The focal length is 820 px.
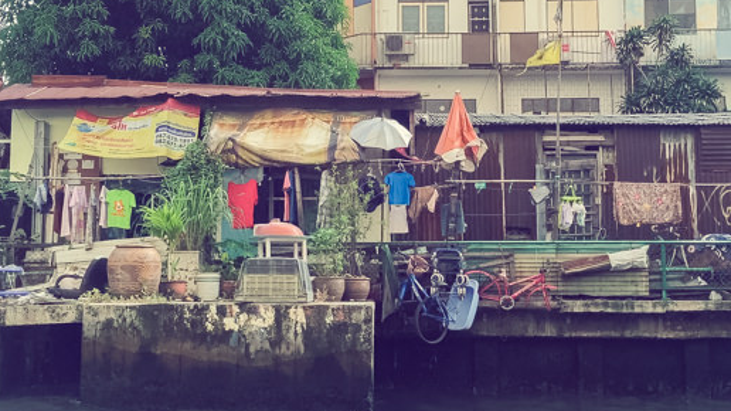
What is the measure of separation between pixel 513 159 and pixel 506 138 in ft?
1.58

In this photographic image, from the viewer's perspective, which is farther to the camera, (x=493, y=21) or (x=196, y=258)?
(x=493, y=21)

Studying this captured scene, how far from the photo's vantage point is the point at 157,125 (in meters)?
14.4

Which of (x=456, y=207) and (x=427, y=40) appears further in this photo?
(x=427, y=40)

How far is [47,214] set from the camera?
1556cm

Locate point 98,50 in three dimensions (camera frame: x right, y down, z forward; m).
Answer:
(-6.30, -3.66, 19.63)

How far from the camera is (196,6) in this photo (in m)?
20.0

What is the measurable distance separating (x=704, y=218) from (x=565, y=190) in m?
3.05

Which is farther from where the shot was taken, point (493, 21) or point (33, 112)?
point (493, 21)

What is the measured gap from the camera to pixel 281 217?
15.1 metres

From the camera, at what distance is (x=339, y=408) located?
34.8 feet

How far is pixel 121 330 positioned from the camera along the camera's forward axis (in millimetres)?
10807

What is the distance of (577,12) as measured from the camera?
24799 mm

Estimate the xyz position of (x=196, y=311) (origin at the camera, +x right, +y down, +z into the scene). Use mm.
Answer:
(-2194, 1369, 10772)

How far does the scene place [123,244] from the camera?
1187cm

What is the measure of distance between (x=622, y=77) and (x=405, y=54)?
656 cm

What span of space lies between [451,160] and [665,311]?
4350mm

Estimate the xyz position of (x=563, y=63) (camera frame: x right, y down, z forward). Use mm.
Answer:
(5810, -4186, 23988)

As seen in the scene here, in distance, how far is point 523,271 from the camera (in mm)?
12618

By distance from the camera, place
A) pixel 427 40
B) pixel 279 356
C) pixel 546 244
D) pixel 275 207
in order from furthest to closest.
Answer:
pixel 427 40 → pixel 275 207 → pixel 546 244 → pixel 279 356

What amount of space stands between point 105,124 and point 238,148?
2584mm

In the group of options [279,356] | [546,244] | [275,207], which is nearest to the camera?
[279,356]

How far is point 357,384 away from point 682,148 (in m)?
10.4
